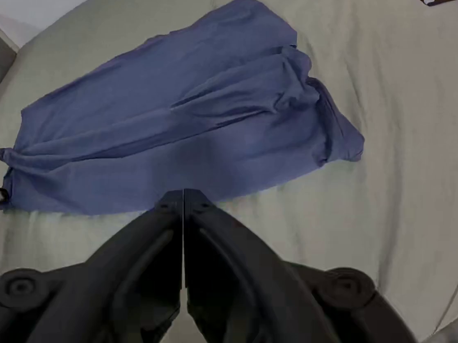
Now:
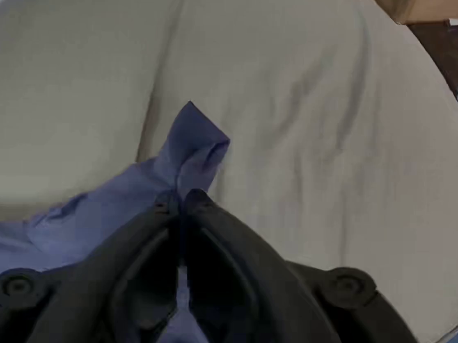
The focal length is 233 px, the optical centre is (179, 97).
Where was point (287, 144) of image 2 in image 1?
[298, 35]
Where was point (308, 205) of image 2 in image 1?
[320, 60]
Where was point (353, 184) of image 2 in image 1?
[346, 47]
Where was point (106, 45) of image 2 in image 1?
[171, 16]
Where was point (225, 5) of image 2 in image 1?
out of view
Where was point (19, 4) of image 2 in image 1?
[79, 15]
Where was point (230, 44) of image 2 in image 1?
out of view
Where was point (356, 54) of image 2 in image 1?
out of view
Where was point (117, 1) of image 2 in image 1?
out of view
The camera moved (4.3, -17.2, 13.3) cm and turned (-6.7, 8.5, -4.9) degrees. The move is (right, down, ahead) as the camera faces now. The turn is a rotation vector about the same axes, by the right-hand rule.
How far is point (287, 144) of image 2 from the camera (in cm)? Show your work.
In image 1: (298, 35)
Lens distortion: too large to triangulate
Estimated depth: about 21.2 cm
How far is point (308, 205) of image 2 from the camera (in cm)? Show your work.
In image 1: (320, 60)
Lens distortion: too large to triangulate
Estimated depth: about 17.7 cm
